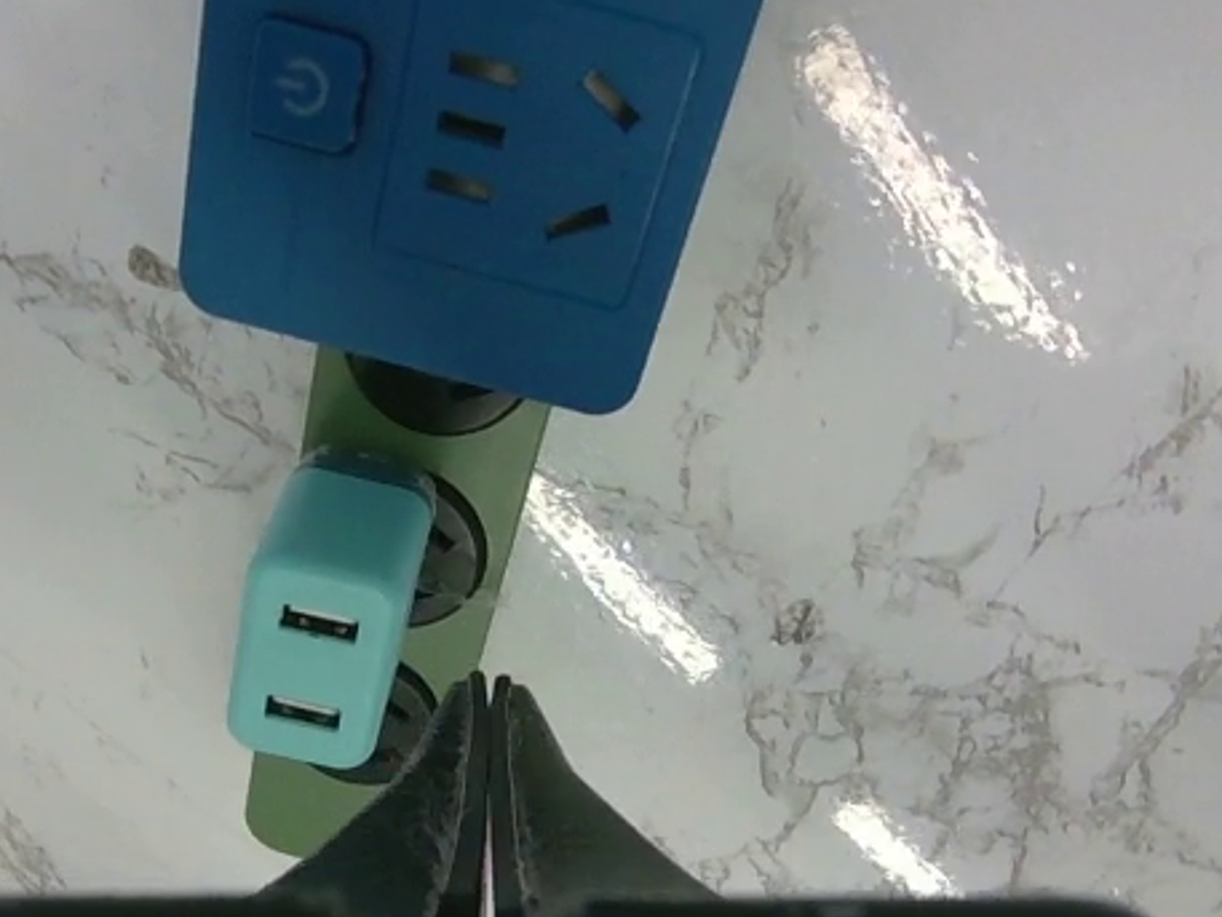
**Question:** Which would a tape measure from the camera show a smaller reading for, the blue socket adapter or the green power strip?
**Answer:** The blue socket adapter

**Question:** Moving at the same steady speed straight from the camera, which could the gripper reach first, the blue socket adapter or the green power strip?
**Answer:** The blue socket adapter

